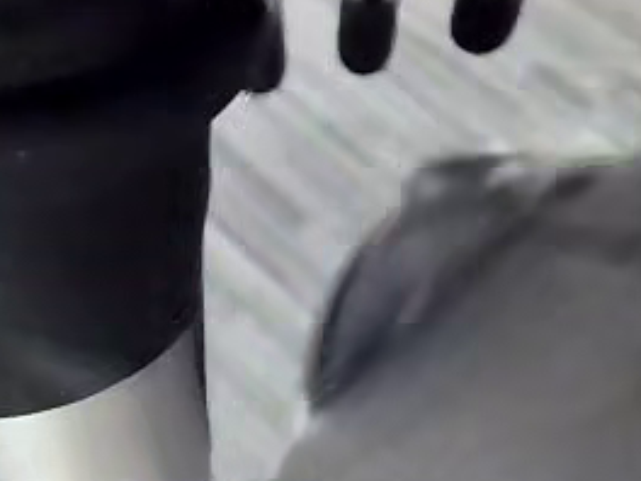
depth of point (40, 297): 2.4 inches
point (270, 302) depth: 24.3 inches
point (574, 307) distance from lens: 4.6 inches
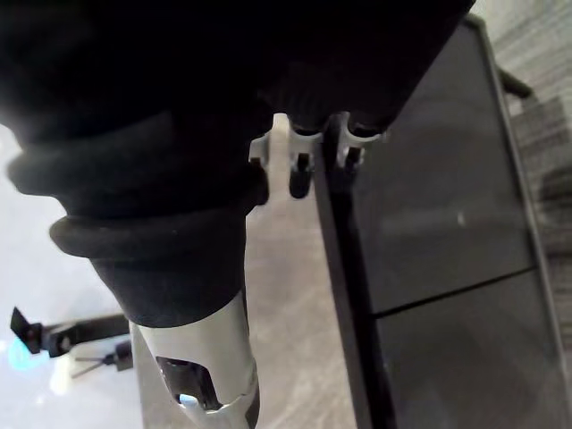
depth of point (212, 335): 2.8 inches
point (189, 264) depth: 2.3 inches
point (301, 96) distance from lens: 2.6 inches
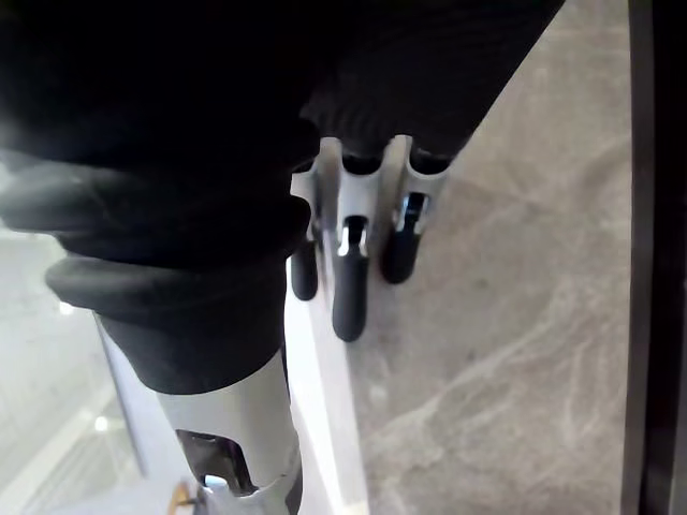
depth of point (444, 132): 3.1 inches
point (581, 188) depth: 6.9 inches
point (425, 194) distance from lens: 4.8 inches
